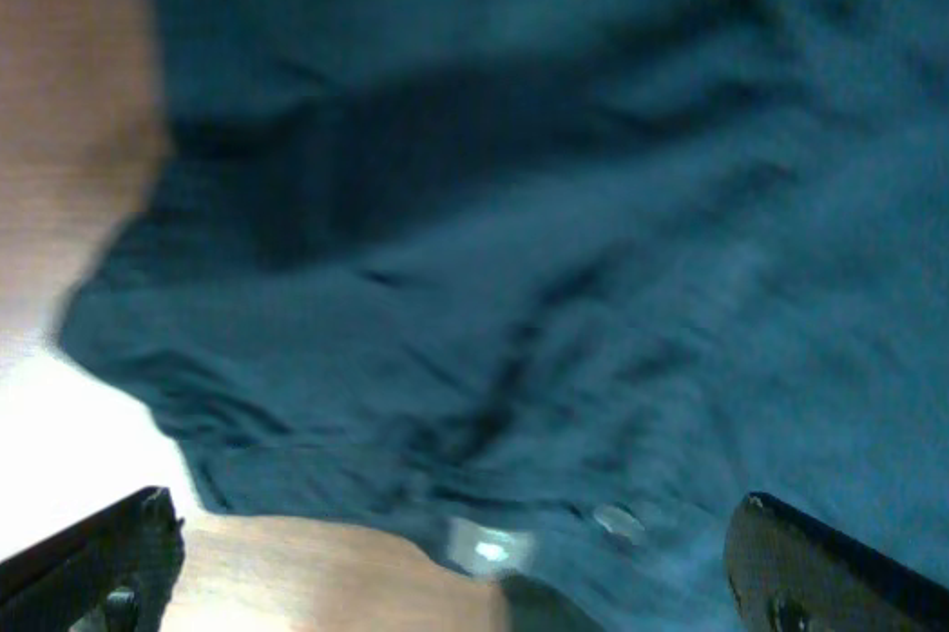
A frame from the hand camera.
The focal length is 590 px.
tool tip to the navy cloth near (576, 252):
17.8 centimetres
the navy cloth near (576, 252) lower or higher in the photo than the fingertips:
higher
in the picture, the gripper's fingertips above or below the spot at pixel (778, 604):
above
